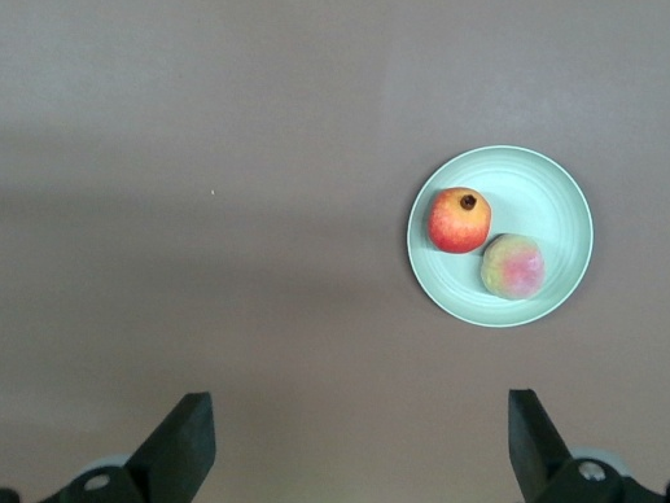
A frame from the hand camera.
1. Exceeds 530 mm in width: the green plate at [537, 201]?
no
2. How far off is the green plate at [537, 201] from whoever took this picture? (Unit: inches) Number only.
24.5
